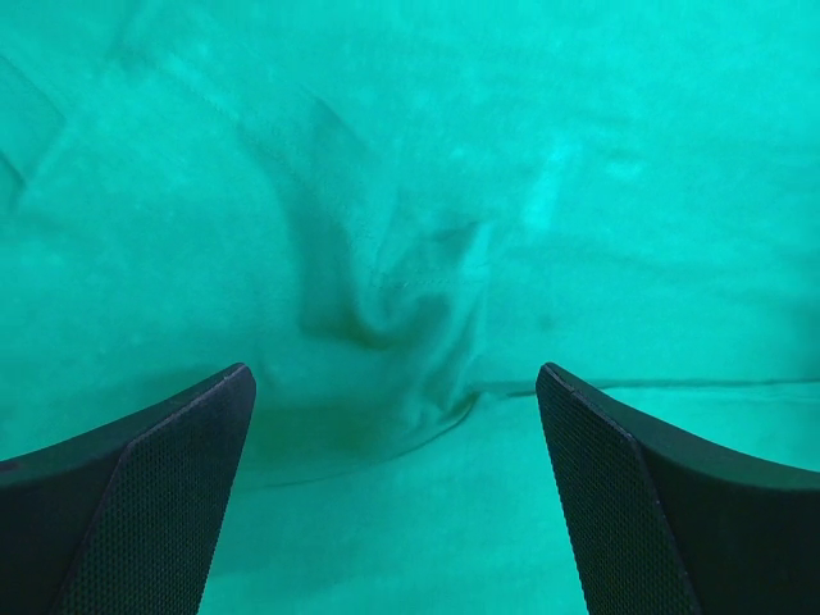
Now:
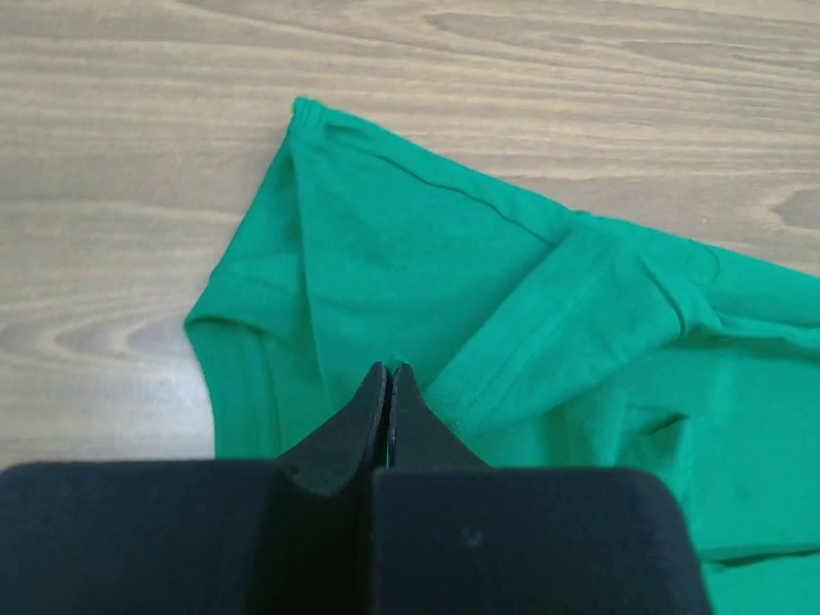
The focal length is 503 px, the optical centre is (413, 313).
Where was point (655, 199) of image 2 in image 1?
out of view
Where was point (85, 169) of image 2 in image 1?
out of view
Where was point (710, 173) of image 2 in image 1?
out of view
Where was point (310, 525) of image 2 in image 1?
on the gripper
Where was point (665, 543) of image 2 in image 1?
on the gripper
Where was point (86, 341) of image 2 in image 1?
out of view
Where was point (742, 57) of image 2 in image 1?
out of view
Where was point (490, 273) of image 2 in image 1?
out of view
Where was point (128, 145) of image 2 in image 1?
out of view
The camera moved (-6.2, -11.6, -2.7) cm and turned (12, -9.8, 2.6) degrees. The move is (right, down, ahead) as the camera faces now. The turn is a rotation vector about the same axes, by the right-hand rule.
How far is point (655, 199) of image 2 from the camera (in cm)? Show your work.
Same point in image 1: out of view, so can't triangulate
Depth by eye ≈ 26.5 cm
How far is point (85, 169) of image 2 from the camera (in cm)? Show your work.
Same point in image 1: out of view, so can't triangulate
Depth by eye ≈ 21.8 cm
